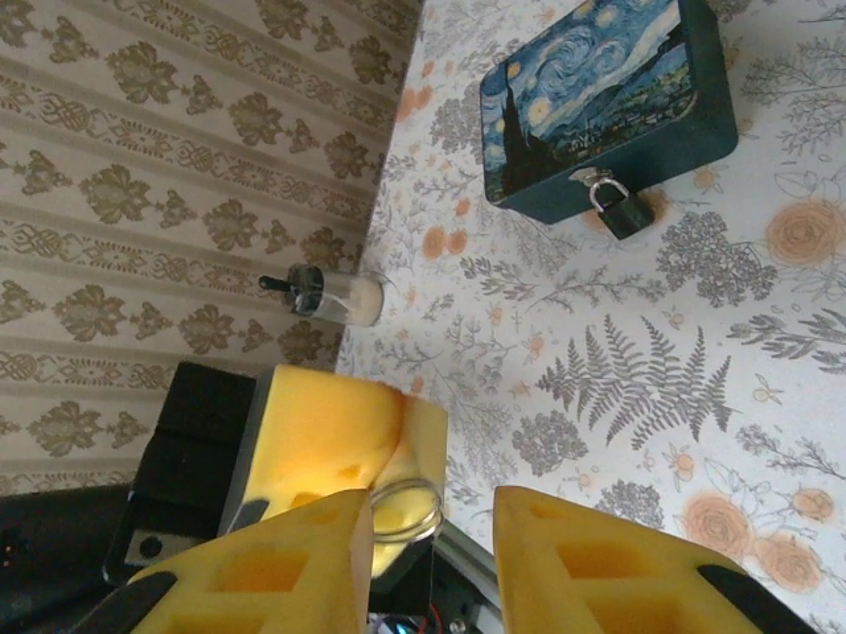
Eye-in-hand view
### Current distance from fingertips to the blue starry-night box at pixel (617,91)? No need to be exact. Write numbers in words.
fourteen inches

### How far are the gripper fingertips from the padlock at pixel (627,214)? No need to be exact. Write numbers in words.
fourteen inches

